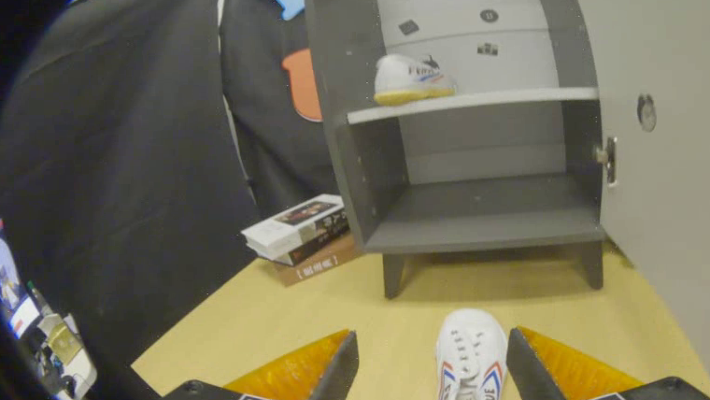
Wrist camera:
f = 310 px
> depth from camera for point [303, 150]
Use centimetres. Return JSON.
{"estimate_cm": 94.3}
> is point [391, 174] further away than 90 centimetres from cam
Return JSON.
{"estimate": false}
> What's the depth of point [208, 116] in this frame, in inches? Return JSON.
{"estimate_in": 38.3}
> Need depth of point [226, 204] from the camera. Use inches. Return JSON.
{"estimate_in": 40.1}
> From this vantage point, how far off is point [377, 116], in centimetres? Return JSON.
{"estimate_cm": 37.9}
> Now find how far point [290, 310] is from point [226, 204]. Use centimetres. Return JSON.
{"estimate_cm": 68.3}
